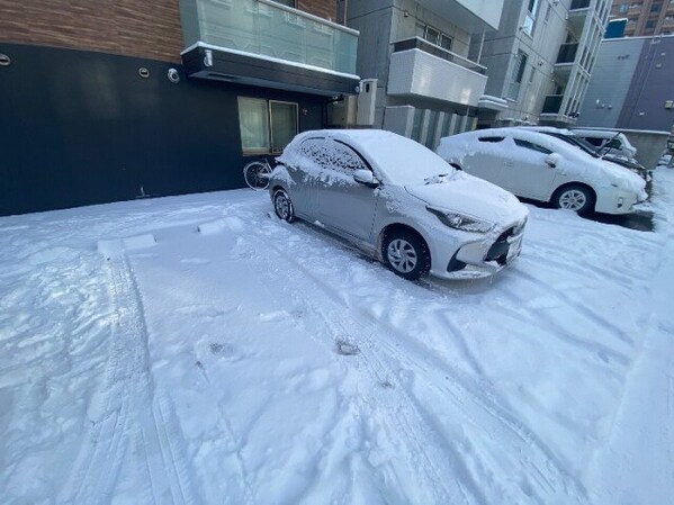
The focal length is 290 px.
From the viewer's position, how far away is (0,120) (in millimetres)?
4968

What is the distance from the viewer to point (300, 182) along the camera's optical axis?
4.74 meters

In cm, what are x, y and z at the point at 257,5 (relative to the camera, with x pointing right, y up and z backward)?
(-169, 525, -624)

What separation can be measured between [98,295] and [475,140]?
8146 millimetres

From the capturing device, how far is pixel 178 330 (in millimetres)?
2635

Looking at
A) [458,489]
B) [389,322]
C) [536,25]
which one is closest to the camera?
[458,489]

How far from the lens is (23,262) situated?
369 centimetres

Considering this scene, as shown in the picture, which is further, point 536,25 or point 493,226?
point 536,25

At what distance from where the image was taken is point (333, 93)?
8514 millimetres

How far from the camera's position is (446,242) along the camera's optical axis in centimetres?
314

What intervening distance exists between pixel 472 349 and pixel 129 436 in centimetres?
253

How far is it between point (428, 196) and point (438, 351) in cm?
173

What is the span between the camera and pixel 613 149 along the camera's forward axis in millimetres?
11983

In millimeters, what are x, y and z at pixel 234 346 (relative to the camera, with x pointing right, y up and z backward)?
(-852, -788, -2460)

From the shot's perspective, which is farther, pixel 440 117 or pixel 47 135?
pixel 440 117

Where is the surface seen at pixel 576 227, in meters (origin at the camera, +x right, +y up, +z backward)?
(4.39, 0.46, -5.38)

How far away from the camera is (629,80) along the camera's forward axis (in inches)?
983

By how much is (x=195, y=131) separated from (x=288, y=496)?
24.6 ft

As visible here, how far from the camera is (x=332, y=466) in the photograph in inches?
65.1

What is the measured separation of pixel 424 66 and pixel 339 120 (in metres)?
3.16

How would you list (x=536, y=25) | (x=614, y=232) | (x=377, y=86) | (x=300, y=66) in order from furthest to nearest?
(x=536, y=25) → (x=377, y=86) → (x=300, y=66) → (x=614, y=232)

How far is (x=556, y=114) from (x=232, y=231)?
71.6 ft
